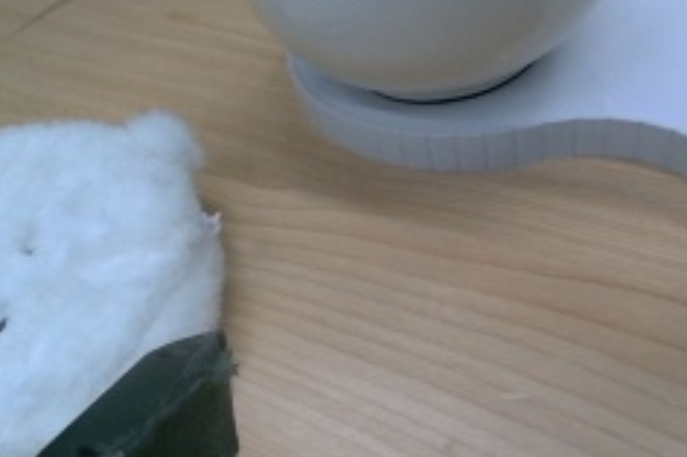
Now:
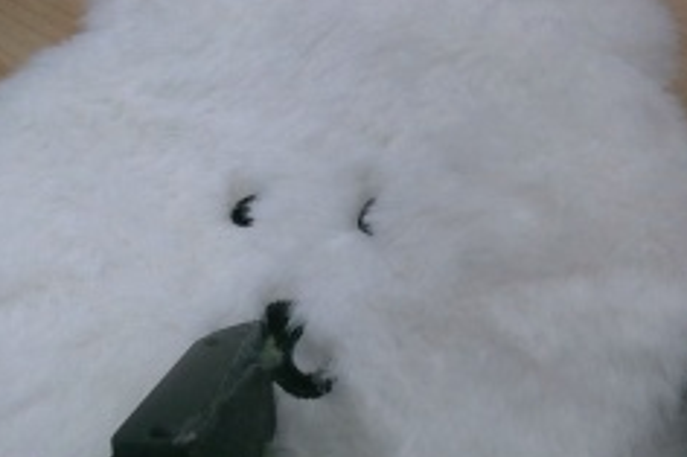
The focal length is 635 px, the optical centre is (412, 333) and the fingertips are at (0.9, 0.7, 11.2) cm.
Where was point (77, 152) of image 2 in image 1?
out of view
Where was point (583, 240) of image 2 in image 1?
[119, 237]
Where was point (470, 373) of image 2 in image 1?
[71, 300]
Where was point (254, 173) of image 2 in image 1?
out of view
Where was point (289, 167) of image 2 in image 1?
out of view
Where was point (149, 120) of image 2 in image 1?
out of view
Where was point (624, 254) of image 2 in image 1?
[135, 241]
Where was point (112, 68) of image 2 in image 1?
out of view
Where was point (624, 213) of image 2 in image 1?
[136, 223]
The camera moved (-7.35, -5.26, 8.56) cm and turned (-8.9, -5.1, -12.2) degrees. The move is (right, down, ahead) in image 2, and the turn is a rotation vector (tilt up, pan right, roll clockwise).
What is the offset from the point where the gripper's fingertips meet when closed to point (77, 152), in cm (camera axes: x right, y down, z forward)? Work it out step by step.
Match in image 1: out of view, so can't triangulate
Depth: about 10.5 cm
Right of the camera = (x - centre x) * depth / focal length = (77 - 412) * 10.5 / 635 = -5.5 cm
Down from the camera = (y - centre y) * depth / focal length = (152 - 333) * 10.5 / 635 = -3.0 cm
Offset = (right, down, depth) - fingertips = (-5.5, -3.0, 10.5) - (0.9, 0.7, 11.2) = (-6.4, -3.7, -0.7) cm
If I closed now, would that point be between the fingertips? no
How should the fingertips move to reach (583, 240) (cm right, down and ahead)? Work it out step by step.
Match in image 1: (119, 237)
Lens distortion: small
Without the rotation = (119, 237) rotated by (8.9, 5.1, 12.2) degrees = (211, 83)
Shift in x = 211 - 583 = -372 px
Pixels from centre = 211 - 412 = -201 px
Depth = (focal length * move right - pixels from centre * move ahead) / shift = (635 * (-7.35) - (-201) * 8.56) / (-372) = (-4667.25 - (-1720.56)) / (-372) = -2946.69 / (-372) = 7.9 cm
Right of the camera = (x - centre x) * depth / focal length = (583 - 412) * 7.9 / 635 = 2.1 cm
Down from the camera = (y - centre y) * depth / focal length = (240 - 333) * 7.9 / 635 = -1.2 cm
Offset = (right, down, depth) - fingertips = (2.1, -1.2, 7.9) - (0.9, 0.7, 11.2) = (1.2, -1.9, -3.3) cm
If I closed now, would that point be between the fingertips? no
